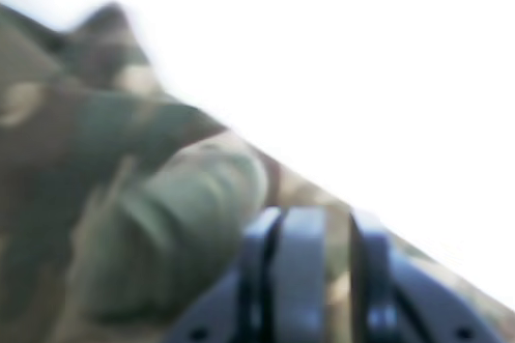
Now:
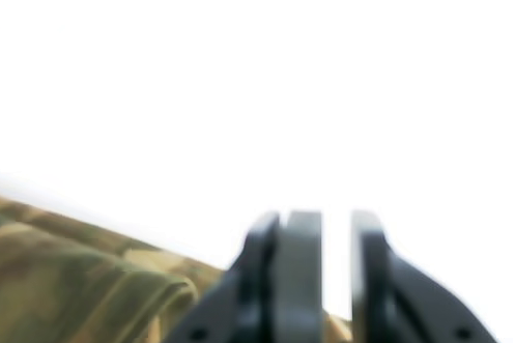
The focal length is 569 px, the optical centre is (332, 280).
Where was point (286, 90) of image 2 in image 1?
out of view
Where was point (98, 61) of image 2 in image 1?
[390, 42]
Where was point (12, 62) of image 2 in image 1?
[309, 30]
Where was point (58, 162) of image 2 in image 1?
[333, 140]
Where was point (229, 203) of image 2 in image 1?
[492, 216]
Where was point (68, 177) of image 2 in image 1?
[340, 158]
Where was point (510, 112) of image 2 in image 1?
out of view
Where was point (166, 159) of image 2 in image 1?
[437, 156]
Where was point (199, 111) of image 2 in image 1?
[479, 112]
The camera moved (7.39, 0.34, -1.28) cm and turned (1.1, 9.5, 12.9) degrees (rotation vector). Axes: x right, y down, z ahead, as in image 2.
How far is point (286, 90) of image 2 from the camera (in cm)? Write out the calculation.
Same point in image 1: out of view, so can't triangulate
Depth by eye ≈ 30.8 cm
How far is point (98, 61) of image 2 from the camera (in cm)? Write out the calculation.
Same point in image 1: (390, 42)
Lens distortion: small
Without the rotation = (390, 42) rotated by (-1.1, -9.5, -12.9) degrees = (243, 57)
Shift in x = 243 − 98 = 145 px
Pixels from centre = 243 − 332 = -89 px
Depth = (focal length × move right − pixels from centre × move ahead) / shift = (569 × 7.39 − (-89) × (-1.28)) / 145 = (4204.91 − 113.92) / 145 = 4090.99 / 145 = 28.2 cm
